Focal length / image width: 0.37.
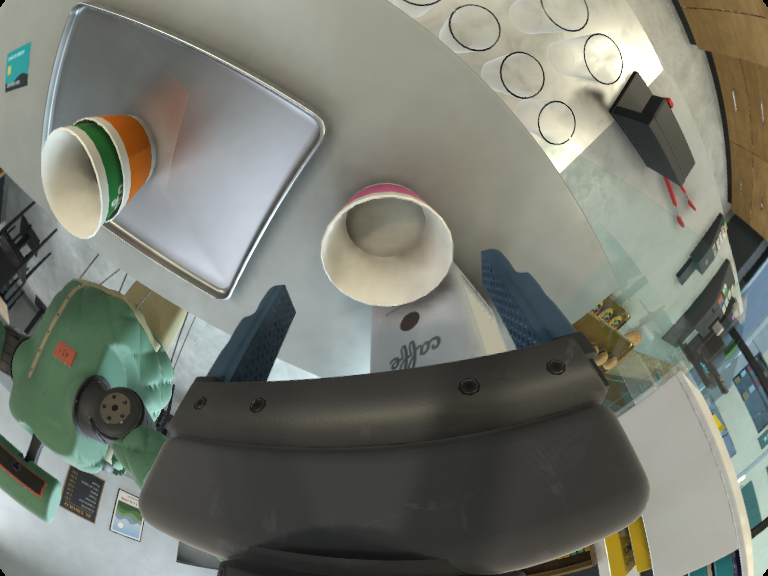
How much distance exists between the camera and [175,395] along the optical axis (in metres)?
2.79

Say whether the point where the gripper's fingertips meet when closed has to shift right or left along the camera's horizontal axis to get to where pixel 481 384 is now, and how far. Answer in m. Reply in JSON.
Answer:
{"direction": "right", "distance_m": 0.022}

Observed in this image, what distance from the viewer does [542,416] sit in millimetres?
47

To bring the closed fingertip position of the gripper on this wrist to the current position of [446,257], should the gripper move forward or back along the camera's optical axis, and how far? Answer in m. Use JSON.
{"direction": "forward", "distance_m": 0.036}

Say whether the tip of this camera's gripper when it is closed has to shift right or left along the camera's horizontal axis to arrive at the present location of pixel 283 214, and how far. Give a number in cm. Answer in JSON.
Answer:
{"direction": "left", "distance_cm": 7.9}

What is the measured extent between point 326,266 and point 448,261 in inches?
3.18

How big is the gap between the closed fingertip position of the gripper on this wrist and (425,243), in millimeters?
81

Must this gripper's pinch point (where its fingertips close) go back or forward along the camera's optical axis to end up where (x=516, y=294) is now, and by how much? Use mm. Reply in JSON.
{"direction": "back", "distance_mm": 50}

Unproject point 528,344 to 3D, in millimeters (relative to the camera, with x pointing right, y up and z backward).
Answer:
(50, -20, -90)

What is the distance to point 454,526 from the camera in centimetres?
3.2

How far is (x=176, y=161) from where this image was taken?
0.17 meters

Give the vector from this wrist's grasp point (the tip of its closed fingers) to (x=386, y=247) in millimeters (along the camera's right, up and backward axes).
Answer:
(3, 30, -80)

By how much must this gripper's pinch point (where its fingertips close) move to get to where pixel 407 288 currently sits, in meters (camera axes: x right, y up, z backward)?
(0.018, -0.003, -0.061)

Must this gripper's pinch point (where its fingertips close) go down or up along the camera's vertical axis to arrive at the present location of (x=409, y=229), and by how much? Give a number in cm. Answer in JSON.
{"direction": "up", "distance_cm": 4.4}

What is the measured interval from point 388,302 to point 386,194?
83 millimetres

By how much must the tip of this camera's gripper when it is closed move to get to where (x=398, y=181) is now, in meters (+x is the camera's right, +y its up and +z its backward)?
(0.011, 0.075, -0.047)

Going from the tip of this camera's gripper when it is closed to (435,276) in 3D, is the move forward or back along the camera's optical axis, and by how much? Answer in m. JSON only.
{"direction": "forward", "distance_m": 0.047}

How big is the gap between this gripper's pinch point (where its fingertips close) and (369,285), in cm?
6.5

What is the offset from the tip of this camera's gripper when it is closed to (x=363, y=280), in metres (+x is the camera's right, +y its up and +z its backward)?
(-0.015, 0.003, -0.064)
